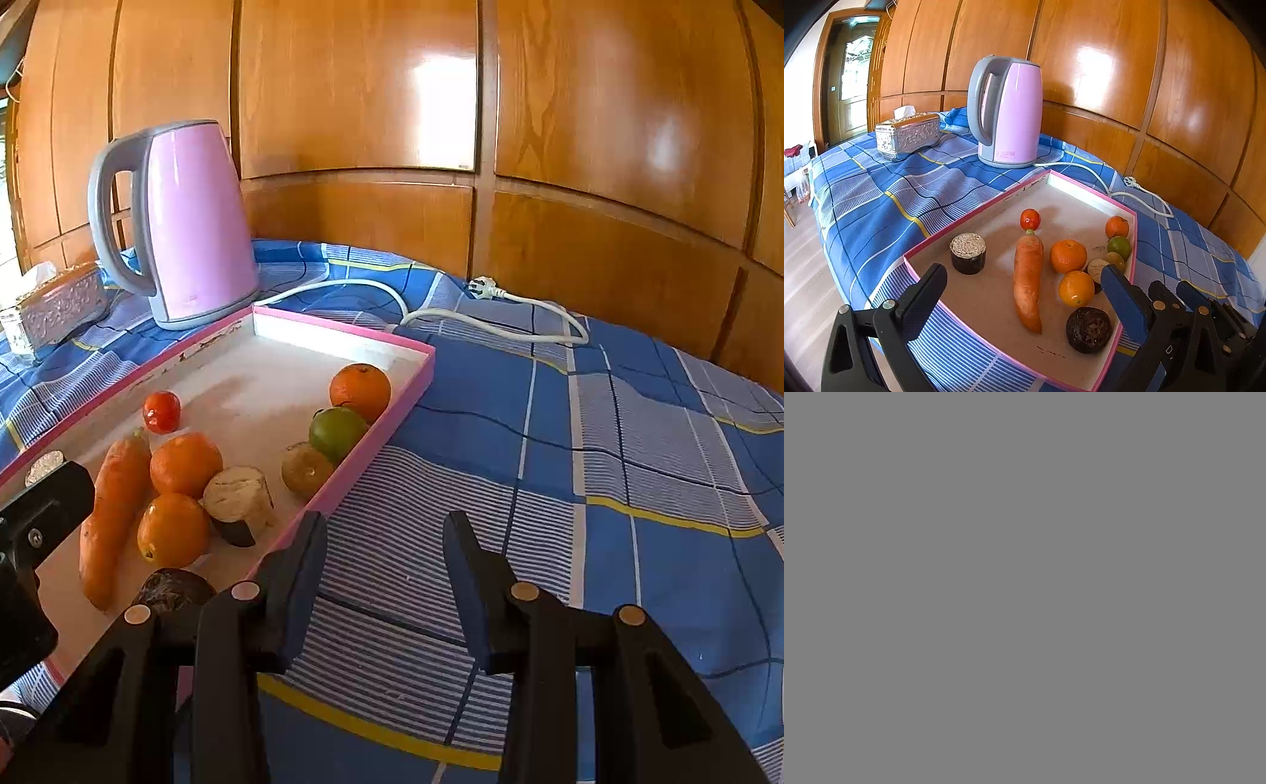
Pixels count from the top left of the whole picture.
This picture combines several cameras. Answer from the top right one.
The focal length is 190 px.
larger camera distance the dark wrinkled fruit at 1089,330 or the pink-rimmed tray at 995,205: The pink-rimmed tray.
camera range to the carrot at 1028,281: 15.4 centimeters.
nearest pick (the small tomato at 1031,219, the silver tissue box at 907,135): The small tomato.
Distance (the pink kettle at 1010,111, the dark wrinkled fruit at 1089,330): 36.9 centimeters.
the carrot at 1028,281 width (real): 2.3 centimeters.
